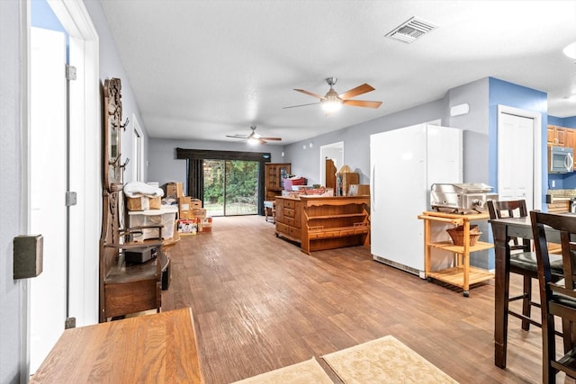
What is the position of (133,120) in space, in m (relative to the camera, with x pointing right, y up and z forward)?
(-2.31, 1.06, 4.14)

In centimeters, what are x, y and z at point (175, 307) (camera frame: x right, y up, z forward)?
(-105, -108, 260)

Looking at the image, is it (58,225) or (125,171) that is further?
(125,171)

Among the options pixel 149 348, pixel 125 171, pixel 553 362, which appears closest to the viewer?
pixel 149 348

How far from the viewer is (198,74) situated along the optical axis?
3516 millimetres

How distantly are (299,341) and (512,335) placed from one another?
5.36 ft

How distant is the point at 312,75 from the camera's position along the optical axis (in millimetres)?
3506

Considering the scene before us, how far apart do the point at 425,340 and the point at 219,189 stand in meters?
7.91

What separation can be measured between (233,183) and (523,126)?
24.7ft

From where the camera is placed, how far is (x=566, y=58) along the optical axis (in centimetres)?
299

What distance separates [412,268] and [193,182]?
6.95 m

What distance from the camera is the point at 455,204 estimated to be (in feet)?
10.2

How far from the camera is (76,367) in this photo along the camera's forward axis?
2.48 ft

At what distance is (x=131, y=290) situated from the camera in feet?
6.27

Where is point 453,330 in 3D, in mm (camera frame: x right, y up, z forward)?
(1309, -1099, 2195)

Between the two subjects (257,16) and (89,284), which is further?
(257,16)

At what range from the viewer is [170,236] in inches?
153

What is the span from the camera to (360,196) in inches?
198

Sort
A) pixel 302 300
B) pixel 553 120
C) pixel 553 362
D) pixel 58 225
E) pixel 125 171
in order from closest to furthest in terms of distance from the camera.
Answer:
pixel 553 362, pixel 58 225, pixel 302 300, pixel 125 171, pixel 553 120

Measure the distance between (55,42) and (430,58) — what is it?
332 centimetres

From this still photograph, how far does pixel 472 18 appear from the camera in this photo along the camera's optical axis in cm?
228

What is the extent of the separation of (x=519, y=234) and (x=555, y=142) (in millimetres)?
4846

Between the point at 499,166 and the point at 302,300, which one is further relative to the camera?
the point at 499,166
